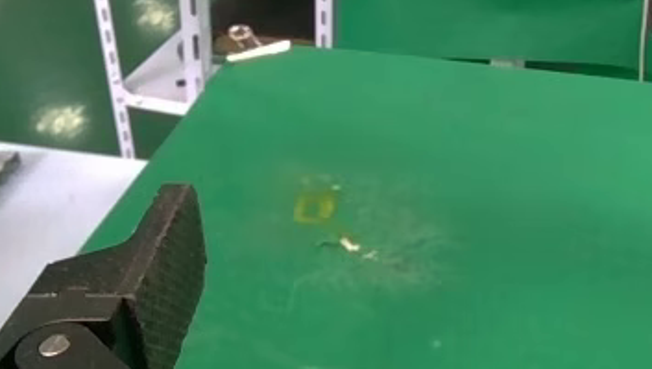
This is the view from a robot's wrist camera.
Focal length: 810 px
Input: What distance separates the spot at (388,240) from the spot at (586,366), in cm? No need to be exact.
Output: Measured point to point, the spot at (388,240) and the spot at (586,366) are 17 centimetres apart.
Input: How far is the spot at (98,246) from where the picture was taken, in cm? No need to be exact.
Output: Along the camera's viewing axis, the spot at (98,246) is 60 centimetres out.
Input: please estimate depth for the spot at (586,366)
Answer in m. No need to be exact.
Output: The depth of the spot at (586,366) is 0.51 metres.
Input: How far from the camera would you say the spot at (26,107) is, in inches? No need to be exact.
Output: The z-distance from the camera to the spot at (26,107) is 88 inches.
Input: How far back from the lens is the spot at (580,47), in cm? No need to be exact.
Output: The depth of the spot at (580,47) is 129 centimetres.
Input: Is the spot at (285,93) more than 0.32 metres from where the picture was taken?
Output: yes
